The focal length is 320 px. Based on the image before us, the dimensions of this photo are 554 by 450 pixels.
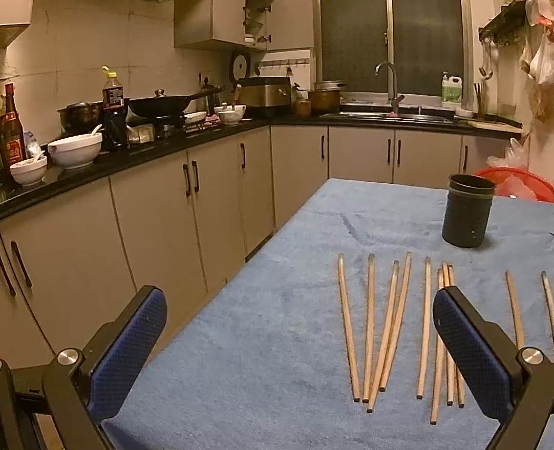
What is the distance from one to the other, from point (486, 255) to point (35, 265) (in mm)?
985

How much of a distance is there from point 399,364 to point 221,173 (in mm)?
1277

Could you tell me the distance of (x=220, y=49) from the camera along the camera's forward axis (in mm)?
1931

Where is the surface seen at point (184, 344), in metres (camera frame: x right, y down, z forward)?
(-0.092, 0.119, 0.286)

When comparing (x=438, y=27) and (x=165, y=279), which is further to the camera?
(x=438, y=27)

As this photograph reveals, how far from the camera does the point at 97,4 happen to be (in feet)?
3.457

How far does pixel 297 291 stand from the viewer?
14.42 inches

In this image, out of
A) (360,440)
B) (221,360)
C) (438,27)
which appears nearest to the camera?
(360,440)

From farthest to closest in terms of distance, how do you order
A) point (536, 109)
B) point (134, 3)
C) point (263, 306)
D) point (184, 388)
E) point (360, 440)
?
point (134, 3) → point (536, 109) → point (263, 306) → point (184, 388) → point (360, 440)

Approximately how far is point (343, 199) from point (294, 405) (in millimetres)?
489

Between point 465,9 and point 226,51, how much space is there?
5.787 feet

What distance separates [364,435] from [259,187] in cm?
165.3

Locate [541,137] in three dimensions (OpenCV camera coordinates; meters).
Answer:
(1.134, -0.349, 0.956)

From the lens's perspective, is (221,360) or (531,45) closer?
(221,360)

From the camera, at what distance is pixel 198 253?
134.5cm

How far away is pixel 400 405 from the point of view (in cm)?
20.9

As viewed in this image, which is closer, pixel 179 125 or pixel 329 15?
pixel 179 125

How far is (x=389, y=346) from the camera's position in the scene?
271mm

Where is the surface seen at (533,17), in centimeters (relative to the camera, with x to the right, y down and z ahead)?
(89.5, -71.1, 63.6)

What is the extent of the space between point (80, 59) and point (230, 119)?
0.826 metres

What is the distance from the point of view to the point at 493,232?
0.467 metres

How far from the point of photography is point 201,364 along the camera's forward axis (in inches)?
10.35

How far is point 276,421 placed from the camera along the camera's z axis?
20.8cm
